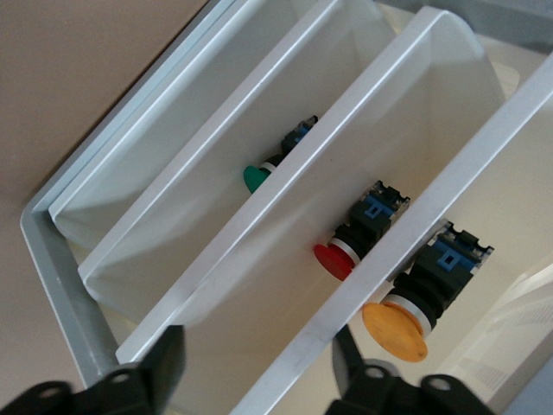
Does the orange-capped button at (396, 331) fall at a range of less than 10 cm from the camera? Answer in JSON.
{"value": false}
What's the range from the camera to the surface at (177, 45) in cm? Answer in JSON.
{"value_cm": 24.1}
